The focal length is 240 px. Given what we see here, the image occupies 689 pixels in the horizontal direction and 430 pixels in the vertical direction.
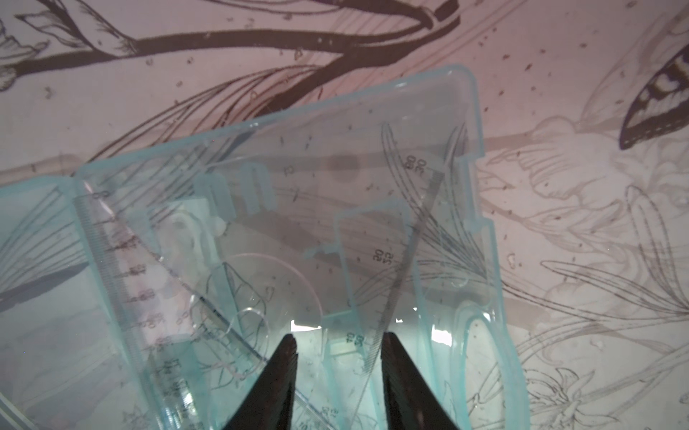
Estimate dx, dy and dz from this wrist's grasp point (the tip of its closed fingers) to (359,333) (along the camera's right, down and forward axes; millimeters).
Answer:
(9, 1, 14)

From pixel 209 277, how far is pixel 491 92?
13.6 cm

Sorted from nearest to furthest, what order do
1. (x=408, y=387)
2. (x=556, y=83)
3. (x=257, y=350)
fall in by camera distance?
(x=408, y=387)
(x=556, y=83)
(x=257, y=350)

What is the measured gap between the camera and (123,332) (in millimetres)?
114

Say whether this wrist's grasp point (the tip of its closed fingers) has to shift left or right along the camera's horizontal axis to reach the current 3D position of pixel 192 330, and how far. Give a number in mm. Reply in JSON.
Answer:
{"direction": "left", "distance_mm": 68}

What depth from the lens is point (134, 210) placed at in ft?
0.342

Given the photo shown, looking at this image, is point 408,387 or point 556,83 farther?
point 556,83

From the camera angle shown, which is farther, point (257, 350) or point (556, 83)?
point (257, 350)

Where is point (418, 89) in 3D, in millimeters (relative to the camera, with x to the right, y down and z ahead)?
(31, -43, 93)

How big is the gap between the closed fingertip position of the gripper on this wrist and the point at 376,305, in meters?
0.023

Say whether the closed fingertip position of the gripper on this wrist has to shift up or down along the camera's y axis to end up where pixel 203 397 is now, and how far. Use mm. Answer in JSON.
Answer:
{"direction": "down", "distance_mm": 34}

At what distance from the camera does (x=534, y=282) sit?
4.06 inches

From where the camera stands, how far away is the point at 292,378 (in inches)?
3.44

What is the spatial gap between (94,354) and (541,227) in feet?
0.689

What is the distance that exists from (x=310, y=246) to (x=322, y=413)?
0.256ft

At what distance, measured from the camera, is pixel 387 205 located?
10.0cm

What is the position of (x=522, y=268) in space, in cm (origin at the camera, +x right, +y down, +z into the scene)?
(7.8, 2.3, 10.2)

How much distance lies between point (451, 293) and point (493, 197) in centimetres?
4.2

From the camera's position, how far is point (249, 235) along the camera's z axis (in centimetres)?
10.4

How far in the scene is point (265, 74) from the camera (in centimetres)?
9.4

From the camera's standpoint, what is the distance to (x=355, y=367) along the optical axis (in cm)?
11.2

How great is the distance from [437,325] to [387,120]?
0.085 m

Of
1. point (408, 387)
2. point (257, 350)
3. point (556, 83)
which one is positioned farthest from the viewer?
point (257, 350)

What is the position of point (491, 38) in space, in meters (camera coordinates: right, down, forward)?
(0.057, -0.059, 0.089)

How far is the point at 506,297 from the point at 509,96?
7.7cm

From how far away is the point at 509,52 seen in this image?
9.0 centimetres
